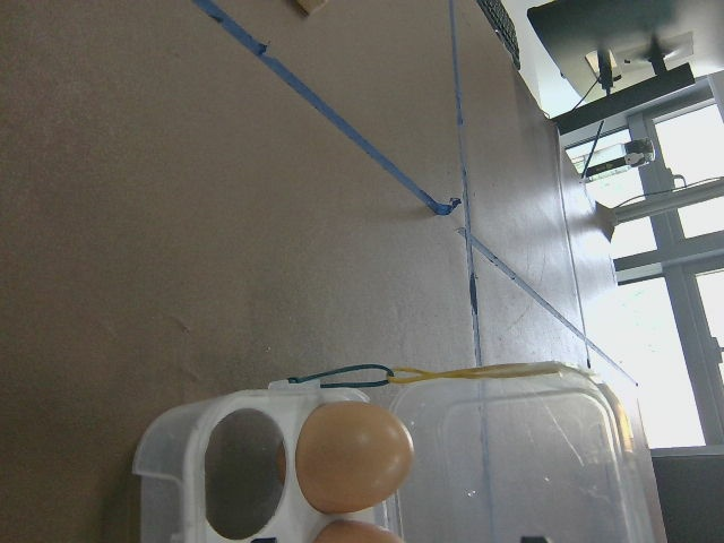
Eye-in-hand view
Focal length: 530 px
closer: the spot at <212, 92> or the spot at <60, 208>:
the spot at <60, 208>
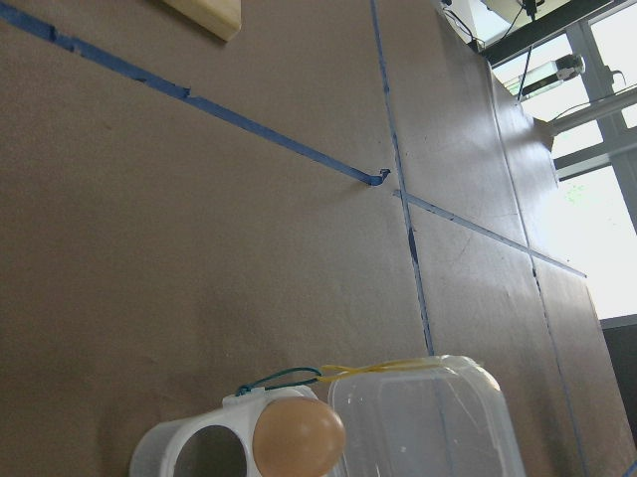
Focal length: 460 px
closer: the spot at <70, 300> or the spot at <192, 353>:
the spot at <70, 300>
